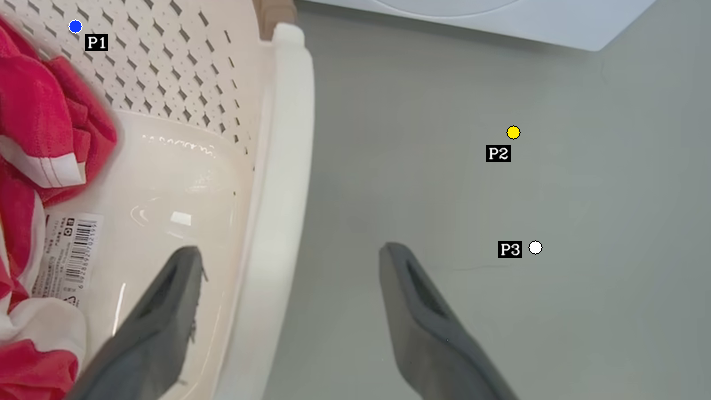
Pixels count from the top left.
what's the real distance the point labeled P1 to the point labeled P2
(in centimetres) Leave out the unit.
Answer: 23.7
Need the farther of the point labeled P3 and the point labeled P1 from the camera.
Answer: point labeled P3
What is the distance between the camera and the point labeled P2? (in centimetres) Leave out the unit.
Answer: 26.8
